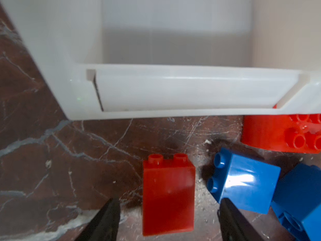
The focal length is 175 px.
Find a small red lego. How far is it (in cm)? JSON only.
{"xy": [168, 185], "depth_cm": 10.4}
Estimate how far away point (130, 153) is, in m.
0.114
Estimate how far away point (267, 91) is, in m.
0.084
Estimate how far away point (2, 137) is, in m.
0.099
